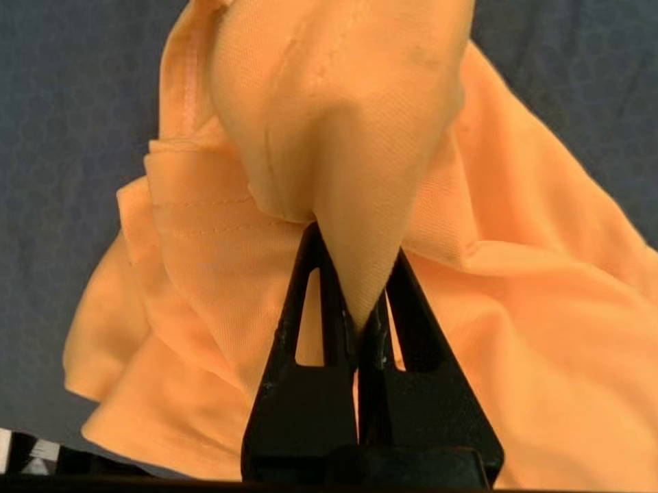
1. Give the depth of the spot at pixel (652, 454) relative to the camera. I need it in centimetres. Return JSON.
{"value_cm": 16.1}
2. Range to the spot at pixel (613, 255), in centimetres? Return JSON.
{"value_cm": 17.2}
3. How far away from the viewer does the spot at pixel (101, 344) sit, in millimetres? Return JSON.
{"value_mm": 150}
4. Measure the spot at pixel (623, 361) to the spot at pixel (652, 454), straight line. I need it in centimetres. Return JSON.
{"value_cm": 3.6}
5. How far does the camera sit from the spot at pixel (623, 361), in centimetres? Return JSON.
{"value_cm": 15.7}
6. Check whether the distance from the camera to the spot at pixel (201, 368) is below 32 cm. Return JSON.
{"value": true}
